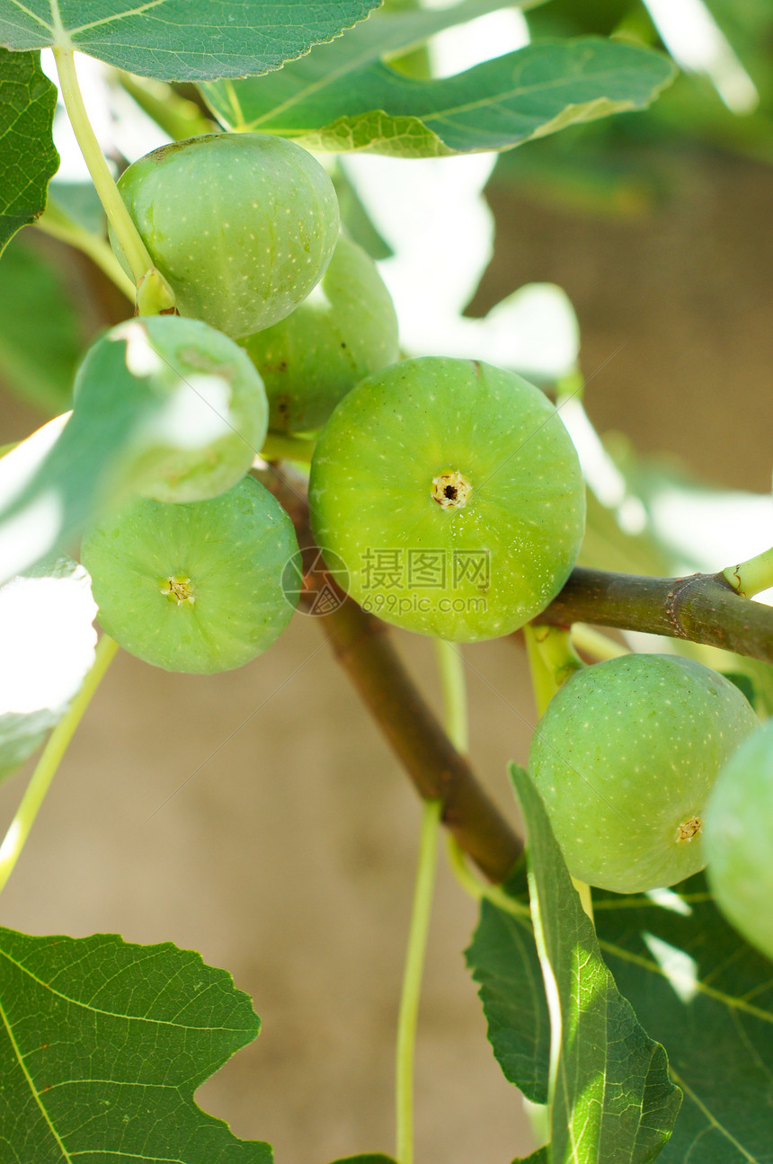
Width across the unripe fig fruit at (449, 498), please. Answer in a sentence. It measures about 1.5in.
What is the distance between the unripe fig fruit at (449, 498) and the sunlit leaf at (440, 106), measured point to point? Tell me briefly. Approximately 3.4in.
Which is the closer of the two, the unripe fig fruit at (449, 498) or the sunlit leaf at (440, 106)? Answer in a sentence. That would be the unripe fig fruit.
